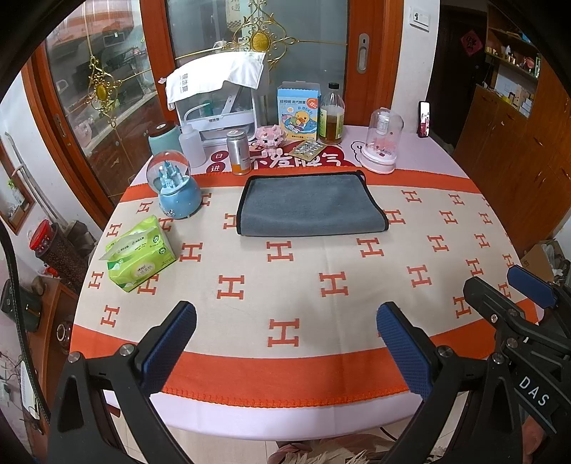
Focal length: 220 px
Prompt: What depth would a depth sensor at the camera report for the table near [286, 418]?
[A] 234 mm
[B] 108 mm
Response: A

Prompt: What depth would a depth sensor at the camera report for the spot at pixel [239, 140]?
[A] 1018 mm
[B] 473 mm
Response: B

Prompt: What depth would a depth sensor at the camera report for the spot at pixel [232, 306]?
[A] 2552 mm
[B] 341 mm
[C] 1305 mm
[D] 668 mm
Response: B

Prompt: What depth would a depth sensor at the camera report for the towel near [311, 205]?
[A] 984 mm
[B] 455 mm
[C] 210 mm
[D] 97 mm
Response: B

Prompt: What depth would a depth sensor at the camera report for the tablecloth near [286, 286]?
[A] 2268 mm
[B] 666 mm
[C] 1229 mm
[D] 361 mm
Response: D

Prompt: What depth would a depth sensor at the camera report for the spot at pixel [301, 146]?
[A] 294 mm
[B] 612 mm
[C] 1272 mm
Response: B

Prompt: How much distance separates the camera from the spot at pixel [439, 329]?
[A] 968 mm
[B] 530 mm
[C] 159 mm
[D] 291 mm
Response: D

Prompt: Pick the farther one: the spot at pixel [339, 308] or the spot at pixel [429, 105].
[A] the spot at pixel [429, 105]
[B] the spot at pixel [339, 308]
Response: A

